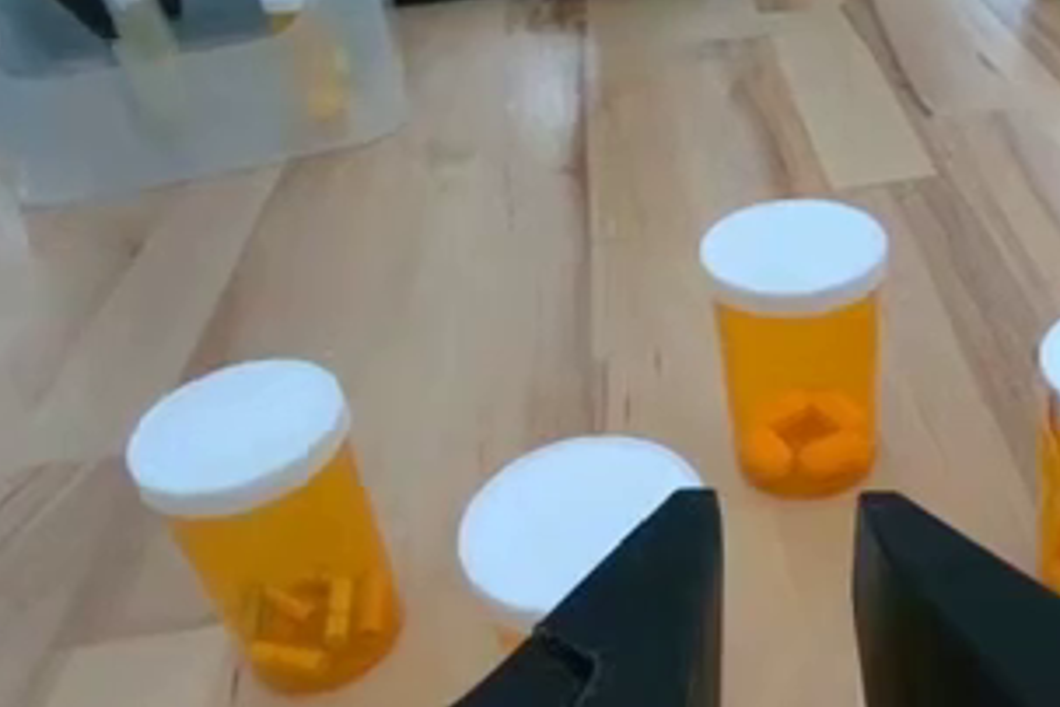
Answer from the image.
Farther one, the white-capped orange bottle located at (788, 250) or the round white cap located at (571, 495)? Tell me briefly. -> Probably the white-capped orange bottle.
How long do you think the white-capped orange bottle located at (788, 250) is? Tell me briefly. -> Roughly 77 millimeters at its longest.
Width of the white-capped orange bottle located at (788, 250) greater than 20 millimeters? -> yes
